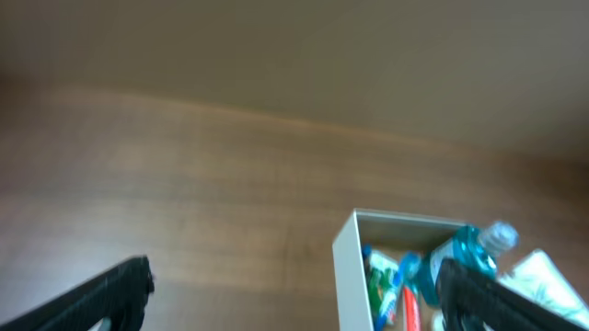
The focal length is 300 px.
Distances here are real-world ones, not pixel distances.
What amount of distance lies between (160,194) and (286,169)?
0.741ft

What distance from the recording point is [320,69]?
59.0cm

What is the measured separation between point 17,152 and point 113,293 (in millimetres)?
591

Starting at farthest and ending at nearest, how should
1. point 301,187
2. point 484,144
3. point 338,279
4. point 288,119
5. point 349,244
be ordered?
point 484,144, point 288,119, point 301,187, point 338,279, point 349,244

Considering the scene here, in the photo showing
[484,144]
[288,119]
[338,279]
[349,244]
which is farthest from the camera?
[484,144]

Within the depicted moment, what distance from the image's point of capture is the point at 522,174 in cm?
70.3

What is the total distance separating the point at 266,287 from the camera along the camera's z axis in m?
0.425

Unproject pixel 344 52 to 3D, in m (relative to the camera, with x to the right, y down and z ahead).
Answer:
(0.093, -0.215, 0.565)

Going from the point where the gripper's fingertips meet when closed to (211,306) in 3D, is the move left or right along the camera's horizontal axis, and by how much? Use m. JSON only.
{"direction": "left", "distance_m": 0.111}

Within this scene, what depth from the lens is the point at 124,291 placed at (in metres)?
0.081

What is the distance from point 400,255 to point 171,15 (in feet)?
1.852

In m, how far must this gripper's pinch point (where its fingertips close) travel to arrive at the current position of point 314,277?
0.377

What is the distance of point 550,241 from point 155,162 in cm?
76.8

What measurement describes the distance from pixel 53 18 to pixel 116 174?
0.962 feet

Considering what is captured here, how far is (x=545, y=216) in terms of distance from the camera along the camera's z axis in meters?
0.623

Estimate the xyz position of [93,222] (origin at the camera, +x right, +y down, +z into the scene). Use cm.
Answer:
(-30.0, 8.3, 43.9)

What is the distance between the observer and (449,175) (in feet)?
2.140

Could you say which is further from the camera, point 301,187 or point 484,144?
point 484,144

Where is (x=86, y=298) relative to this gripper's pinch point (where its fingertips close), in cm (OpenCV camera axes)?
(-4.7, -0.4, -2.8)

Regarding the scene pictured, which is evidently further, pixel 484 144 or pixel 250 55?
pixel 484 144

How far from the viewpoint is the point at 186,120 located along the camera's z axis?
613 mm

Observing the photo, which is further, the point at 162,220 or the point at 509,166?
the point at 509,166

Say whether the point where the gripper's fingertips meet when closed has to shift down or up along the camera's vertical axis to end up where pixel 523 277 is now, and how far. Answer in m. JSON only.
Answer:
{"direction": "down", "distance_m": 0.079}

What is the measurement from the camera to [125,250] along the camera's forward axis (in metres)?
0.421

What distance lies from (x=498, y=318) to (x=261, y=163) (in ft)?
1.712

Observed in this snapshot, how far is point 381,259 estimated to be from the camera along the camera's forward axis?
46.5cm

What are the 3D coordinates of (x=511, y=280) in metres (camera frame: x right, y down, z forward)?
(0.228, 0.121, 0.312)
